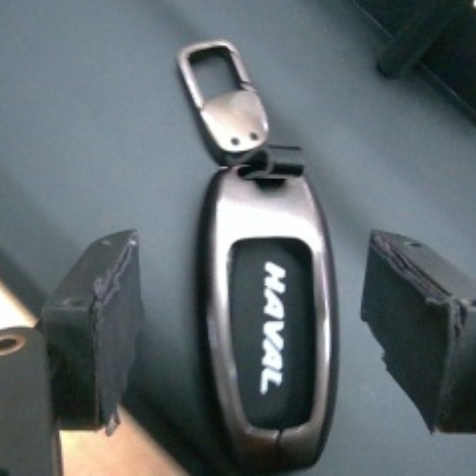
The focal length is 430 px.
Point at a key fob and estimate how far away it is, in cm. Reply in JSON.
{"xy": [270, 288], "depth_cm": 11.1}
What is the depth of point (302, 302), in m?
0.11
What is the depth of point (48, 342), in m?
0.07
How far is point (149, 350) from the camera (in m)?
0.13
